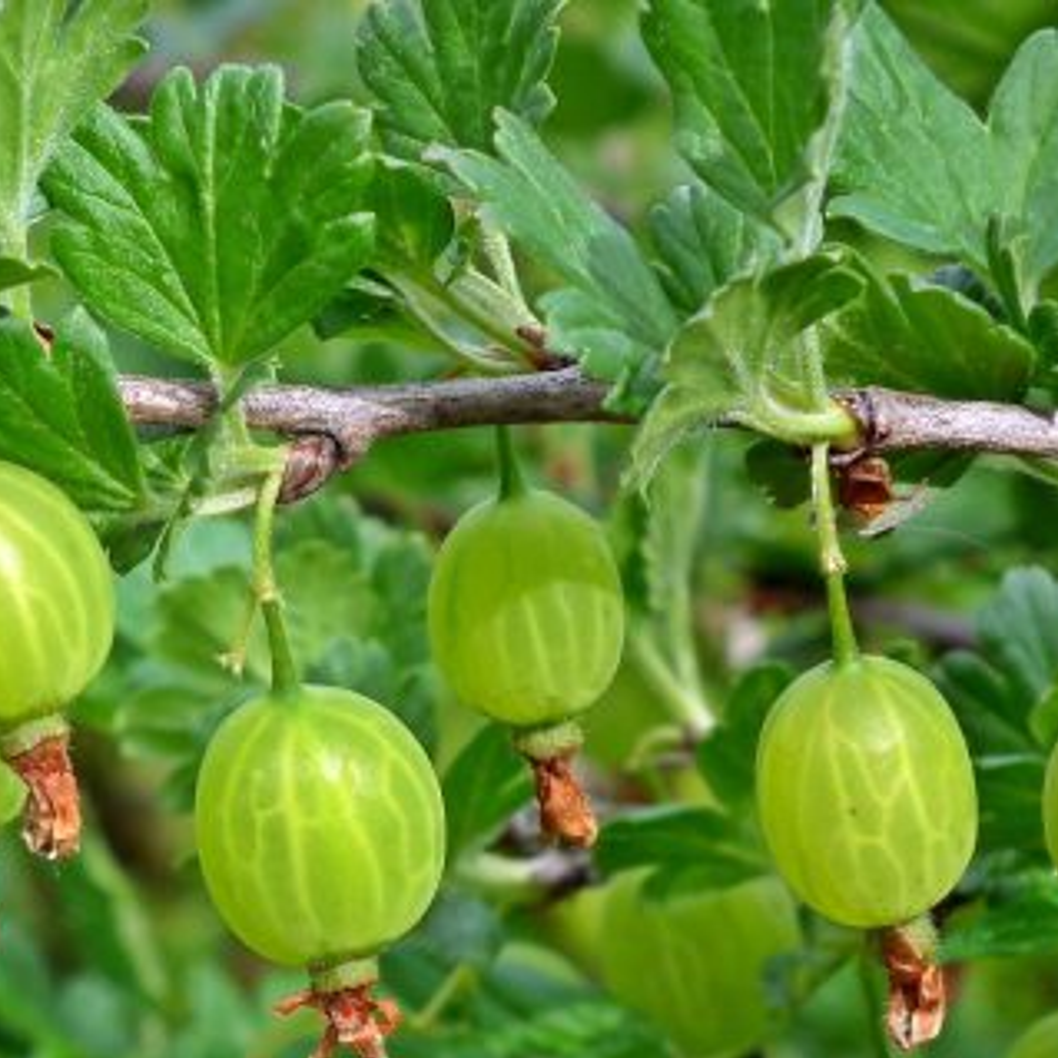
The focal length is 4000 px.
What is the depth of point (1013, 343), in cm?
27.1
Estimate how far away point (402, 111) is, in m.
0.286
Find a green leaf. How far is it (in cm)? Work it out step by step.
Position in the image: (213, 213)
Edge pixels: (54, 250), (369, 180)
Apparent size = sqrt((369 - 54)^2 + (250 - 180)^2) = 323 px
Actual size: about 2.2 cm
Distance from the camera = focal length * actual size / apparent size = 4000 * 2.2 / 323 = 27.2 cm
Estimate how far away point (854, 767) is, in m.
0.263
